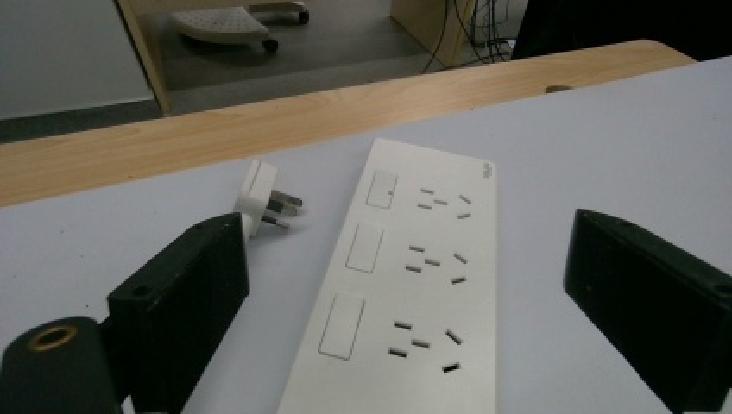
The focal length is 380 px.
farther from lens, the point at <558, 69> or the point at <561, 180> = The point at <558, 69>.
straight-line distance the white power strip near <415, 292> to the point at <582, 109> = 28.1 cm.
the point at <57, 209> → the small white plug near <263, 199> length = 13.3 cm.
